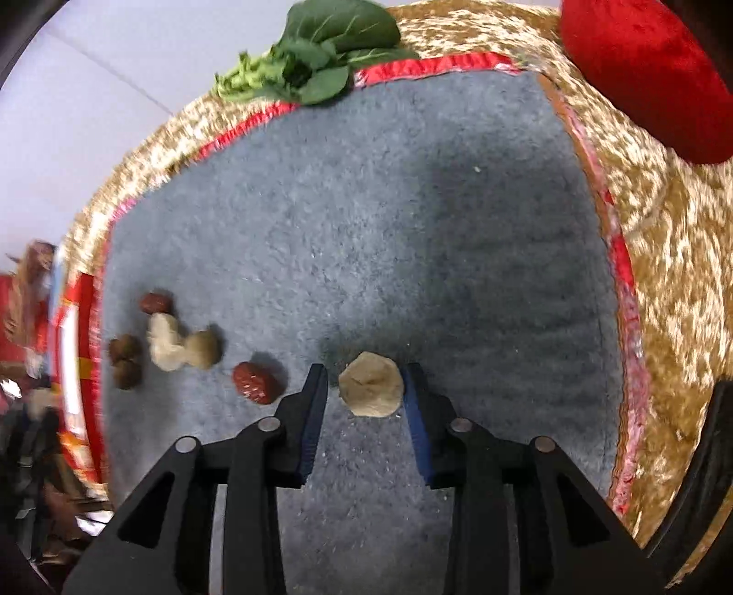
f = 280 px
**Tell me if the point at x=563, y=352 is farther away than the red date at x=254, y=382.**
no

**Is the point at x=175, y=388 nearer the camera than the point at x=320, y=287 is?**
no

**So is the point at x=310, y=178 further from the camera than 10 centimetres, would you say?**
yes

